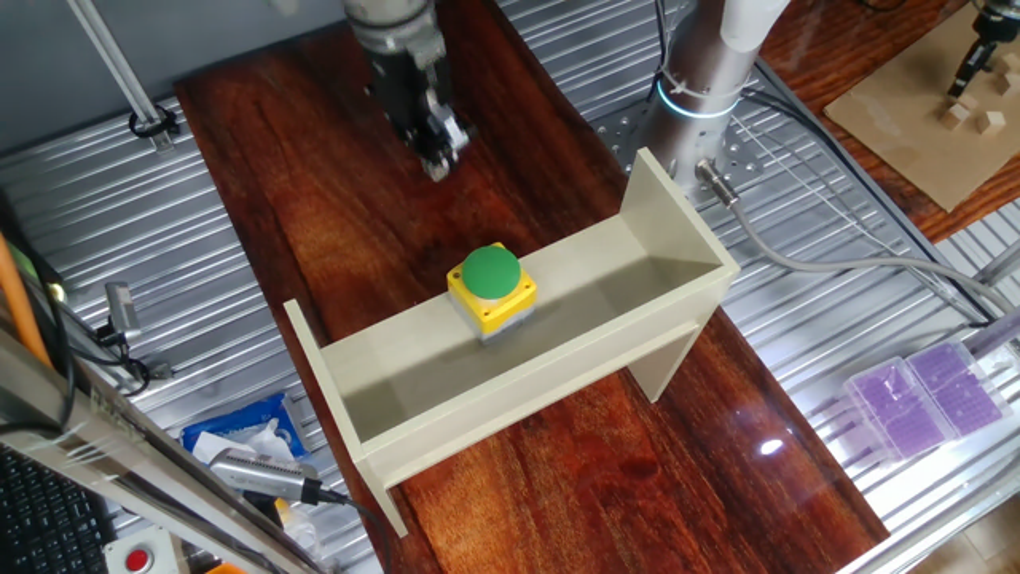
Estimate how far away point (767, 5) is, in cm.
90.2
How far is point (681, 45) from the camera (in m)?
1.004
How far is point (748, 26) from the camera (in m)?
0.919
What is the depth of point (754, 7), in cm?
88.8
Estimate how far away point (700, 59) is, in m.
0.990
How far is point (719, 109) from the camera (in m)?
1.067
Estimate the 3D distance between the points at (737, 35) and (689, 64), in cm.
8.6
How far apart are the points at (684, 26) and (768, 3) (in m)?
0.122
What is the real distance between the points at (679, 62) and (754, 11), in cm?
14.0
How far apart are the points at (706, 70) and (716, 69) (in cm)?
1.3
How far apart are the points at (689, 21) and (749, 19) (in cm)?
9.4
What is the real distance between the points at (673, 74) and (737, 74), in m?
0.087
